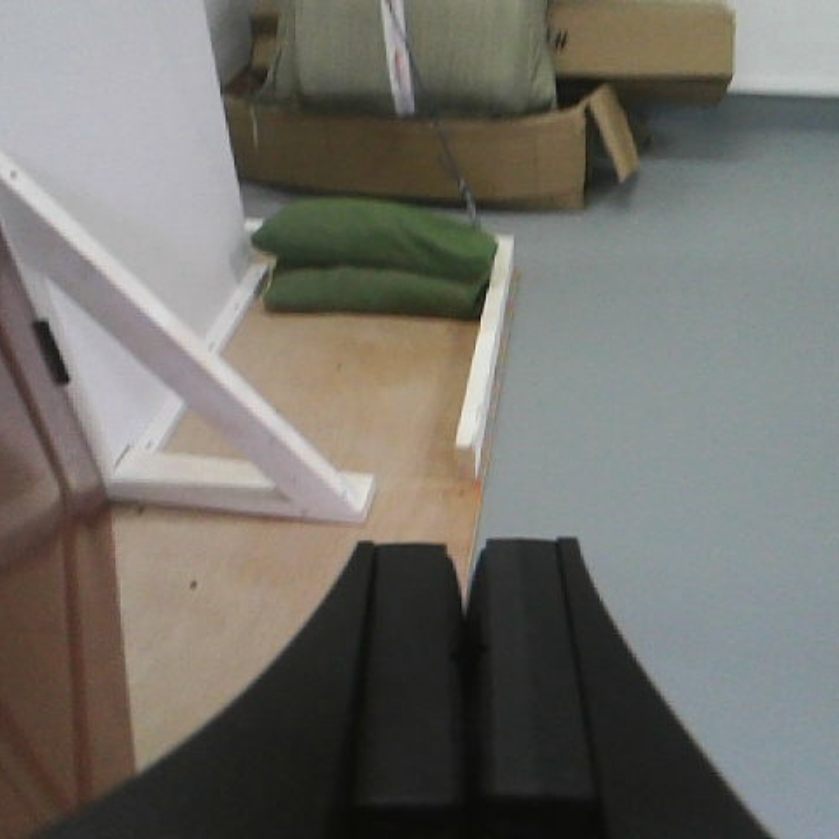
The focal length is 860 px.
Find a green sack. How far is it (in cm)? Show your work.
Position in the image: (317, 231)
Edge pixels: (262, 227), (495, 248)
Size in pixels = √((495 − 262)² + (248 − 227)²) = 234 px
Actual size ≈ 45.3 cm
Depth = focal length × actual size / size in pixels = 860 × 45.3 / 234 = 166.5 cm
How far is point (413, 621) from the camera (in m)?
0.11
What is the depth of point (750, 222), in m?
2.03
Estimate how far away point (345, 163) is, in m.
2.06
